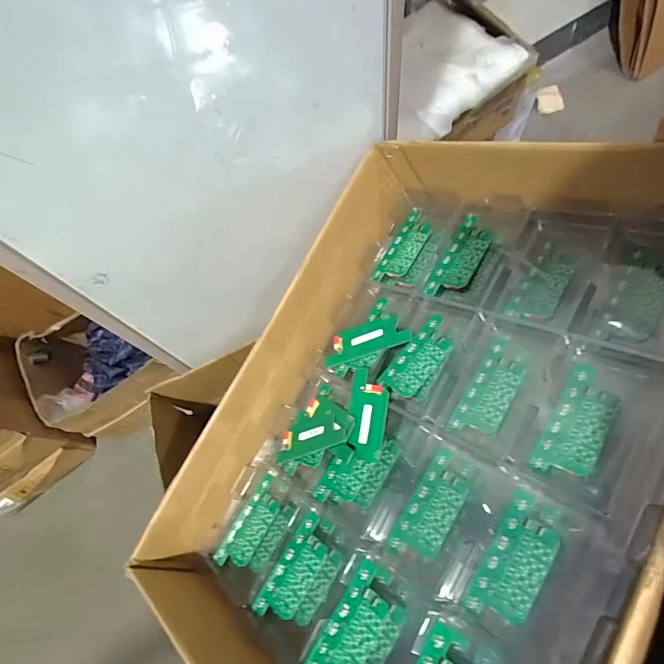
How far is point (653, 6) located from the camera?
147.8 cm

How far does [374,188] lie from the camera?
26.67 inches

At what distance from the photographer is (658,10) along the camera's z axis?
4.892 ft

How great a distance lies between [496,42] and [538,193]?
0.667 meters

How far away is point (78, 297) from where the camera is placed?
59.5cm

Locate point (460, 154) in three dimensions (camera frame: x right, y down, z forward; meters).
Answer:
(0.169, -0.233, 0.564)

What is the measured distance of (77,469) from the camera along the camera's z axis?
1231mm

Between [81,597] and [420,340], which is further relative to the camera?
[81,597]

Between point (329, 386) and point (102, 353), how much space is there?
2.478ft

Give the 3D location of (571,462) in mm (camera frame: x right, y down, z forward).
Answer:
(249, 136, 447)

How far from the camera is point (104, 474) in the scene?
4.094 ft

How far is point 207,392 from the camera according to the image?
97.8 centimetres

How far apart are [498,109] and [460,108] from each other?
21.3 cm

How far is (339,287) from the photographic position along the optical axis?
2.229ft

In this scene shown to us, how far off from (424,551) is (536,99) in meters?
1.662

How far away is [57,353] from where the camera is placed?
44.16 inches

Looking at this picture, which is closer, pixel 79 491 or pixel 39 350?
pixel 39 350

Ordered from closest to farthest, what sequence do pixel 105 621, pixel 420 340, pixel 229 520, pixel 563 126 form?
pixel 420 340, pixel 229 520, pixel 105 621, pixel 563 126

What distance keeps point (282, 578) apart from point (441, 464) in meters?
0.248

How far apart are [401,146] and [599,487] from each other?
19.42 inches

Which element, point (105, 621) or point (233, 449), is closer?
point (233, 449)

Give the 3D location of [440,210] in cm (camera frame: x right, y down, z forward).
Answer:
(17.8, -19.9, 70.7)

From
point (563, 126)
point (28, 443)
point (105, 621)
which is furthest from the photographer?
point (563, 126)
